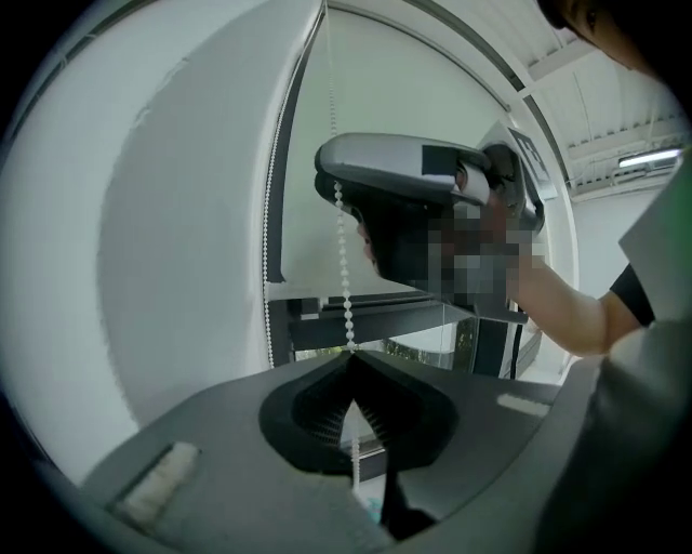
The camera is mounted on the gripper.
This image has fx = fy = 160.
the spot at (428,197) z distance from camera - 4.0 in
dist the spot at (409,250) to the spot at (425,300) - 11.3 in
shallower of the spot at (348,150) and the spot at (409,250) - the spot at (348,150)
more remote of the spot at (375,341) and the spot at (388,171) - the spot at (375,341)
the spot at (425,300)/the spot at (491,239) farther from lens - the spot at (425,300)
